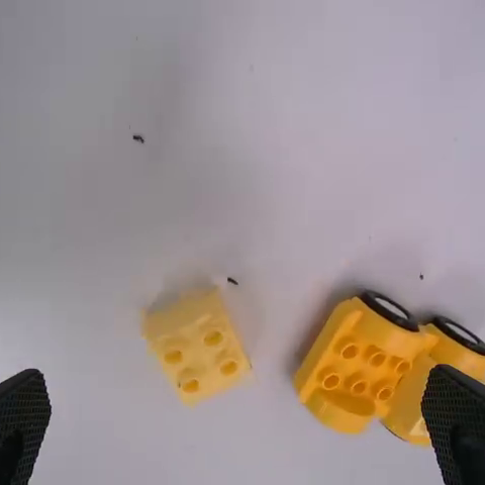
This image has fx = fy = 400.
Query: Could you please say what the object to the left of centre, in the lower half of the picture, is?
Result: A toy building brick with four studs.
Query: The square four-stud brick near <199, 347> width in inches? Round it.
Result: 1
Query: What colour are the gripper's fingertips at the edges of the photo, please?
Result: Black.
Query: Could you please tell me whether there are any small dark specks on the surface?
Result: Yes, there are a few small dark specks on the surface.
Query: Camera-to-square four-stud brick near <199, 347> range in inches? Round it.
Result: 6
